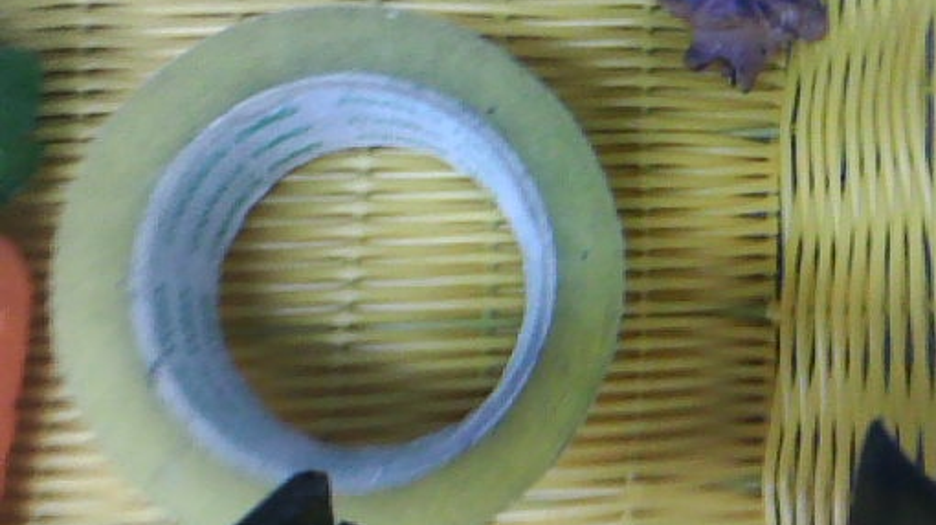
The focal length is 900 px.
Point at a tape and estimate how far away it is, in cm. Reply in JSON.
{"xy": [287, 89], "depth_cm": 18.3}
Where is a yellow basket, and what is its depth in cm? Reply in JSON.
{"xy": [846, 232], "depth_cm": 21.9}
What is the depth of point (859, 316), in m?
0.213
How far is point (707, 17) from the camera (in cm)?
21.7
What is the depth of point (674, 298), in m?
0.238
